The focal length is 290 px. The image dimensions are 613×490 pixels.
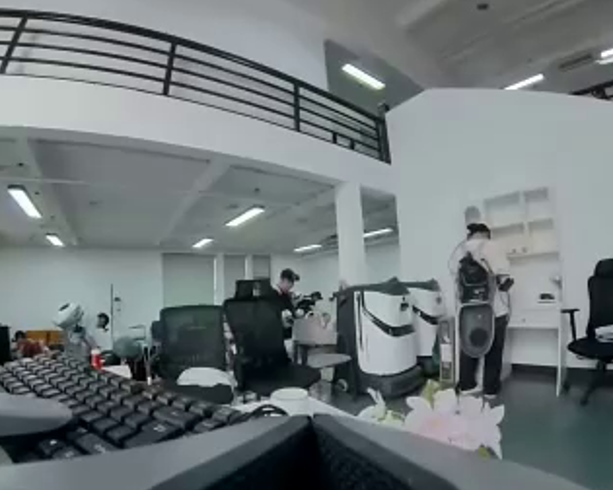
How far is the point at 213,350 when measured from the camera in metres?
1.98

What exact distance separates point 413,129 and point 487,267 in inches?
88.72

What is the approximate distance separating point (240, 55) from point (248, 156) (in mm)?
1354

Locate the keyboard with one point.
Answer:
(74, 399)

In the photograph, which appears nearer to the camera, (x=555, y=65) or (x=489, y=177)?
(x=489, y=177)

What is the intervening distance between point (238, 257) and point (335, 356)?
460.3cm

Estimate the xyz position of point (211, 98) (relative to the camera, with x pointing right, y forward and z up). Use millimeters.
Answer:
(-955, 2766, 1491)

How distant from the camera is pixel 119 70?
2218 millimetres

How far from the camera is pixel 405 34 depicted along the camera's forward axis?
4759mm

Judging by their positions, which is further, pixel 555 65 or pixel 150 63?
pixel 555 65

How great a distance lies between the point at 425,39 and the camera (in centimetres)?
477.2

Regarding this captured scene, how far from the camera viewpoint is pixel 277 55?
3330 millimetres

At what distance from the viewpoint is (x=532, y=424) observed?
1.46 meters

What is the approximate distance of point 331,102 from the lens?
12.633ft

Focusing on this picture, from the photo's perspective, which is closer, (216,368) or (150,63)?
(216,368)

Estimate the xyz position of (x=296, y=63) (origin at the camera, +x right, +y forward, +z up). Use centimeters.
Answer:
(-13.0, 350.0, 234.2)

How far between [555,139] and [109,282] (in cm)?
723.7

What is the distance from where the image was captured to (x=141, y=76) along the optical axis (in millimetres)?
2334
